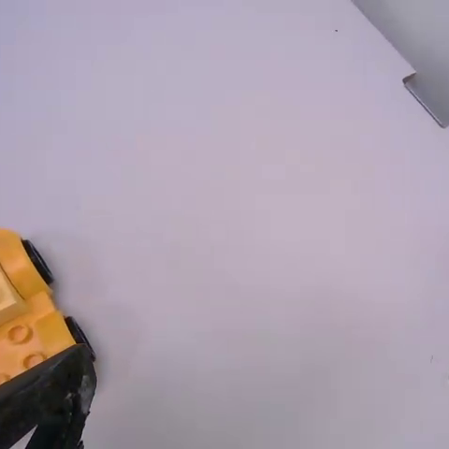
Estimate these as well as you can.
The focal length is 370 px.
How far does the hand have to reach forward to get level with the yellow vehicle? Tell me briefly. 2.6 inches.
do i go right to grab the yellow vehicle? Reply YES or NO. NO
